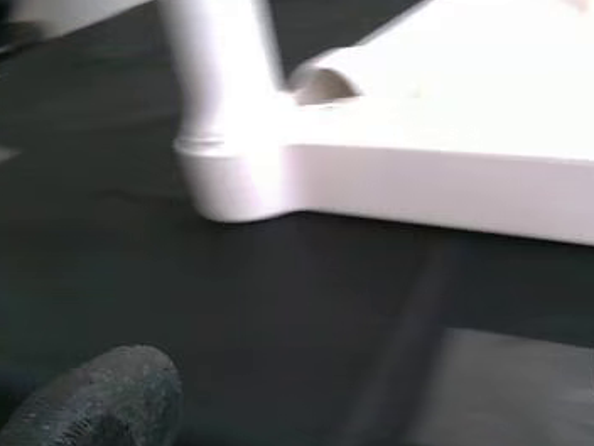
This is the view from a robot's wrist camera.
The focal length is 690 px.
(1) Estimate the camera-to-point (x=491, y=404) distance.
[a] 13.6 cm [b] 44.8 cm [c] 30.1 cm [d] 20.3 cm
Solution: [d]
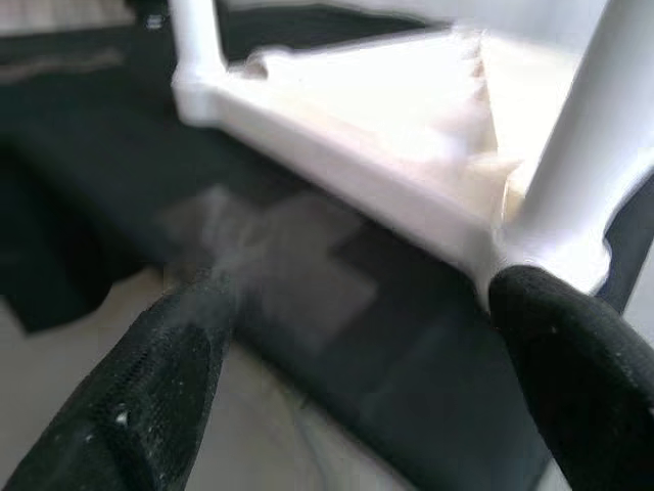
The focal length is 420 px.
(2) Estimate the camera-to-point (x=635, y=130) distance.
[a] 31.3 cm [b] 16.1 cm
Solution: [b]
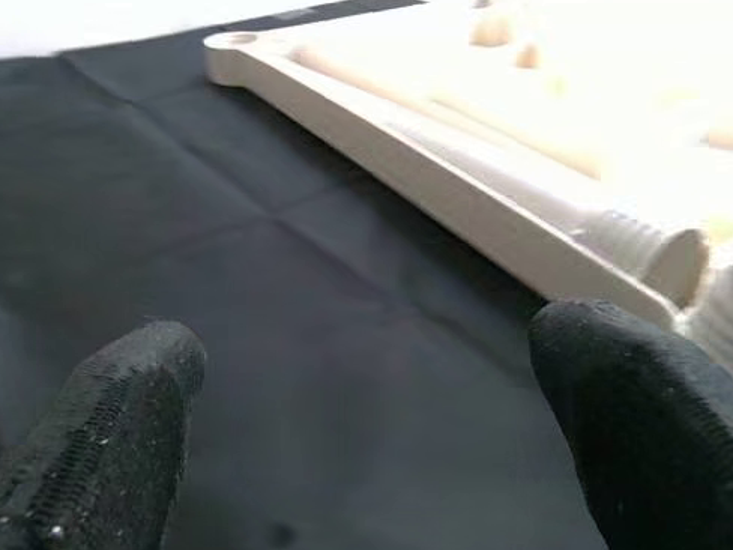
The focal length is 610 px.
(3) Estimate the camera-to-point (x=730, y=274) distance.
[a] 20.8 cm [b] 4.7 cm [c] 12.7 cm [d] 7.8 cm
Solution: [a]
